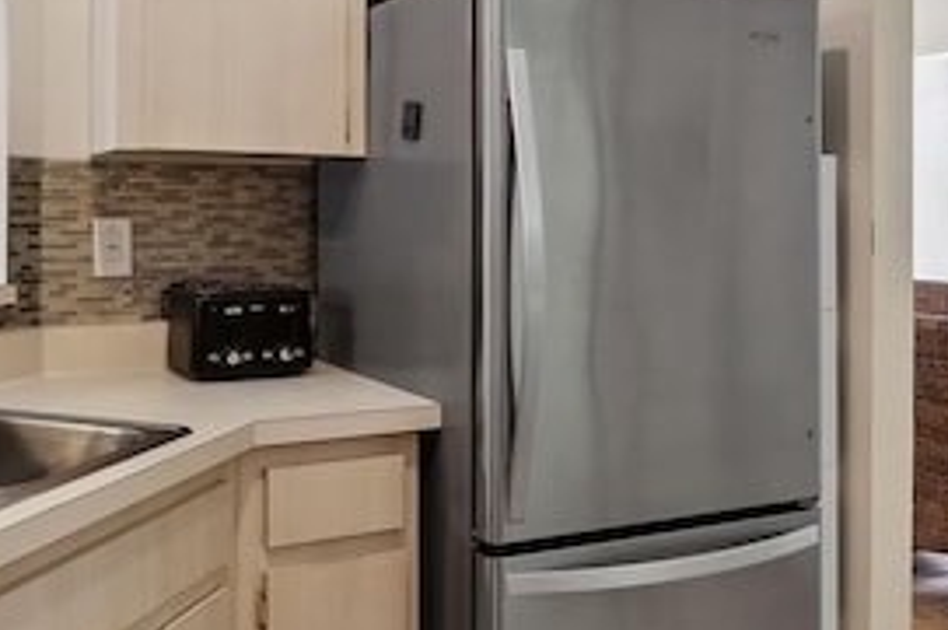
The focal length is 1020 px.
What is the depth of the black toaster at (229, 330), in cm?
209.4
